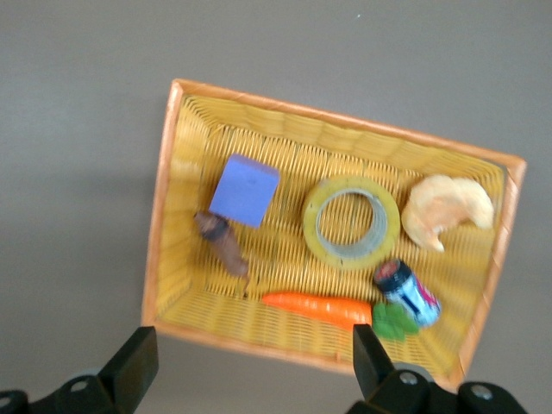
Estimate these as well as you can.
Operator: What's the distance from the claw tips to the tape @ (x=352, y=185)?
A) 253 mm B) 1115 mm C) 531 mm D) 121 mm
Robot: A) 253 mm
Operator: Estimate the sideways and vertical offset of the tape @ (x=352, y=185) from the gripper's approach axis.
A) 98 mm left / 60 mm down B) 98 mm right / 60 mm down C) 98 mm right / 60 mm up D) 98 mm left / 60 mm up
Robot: C) 98 mm right / 60 mm up
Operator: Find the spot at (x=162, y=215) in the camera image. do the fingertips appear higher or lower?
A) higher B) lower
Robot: B) lower
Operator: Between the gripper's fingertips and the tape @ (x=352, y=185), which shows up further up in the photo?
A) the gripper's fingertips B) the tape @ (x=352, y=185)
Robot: B) the tape @ (x=352, y=185)
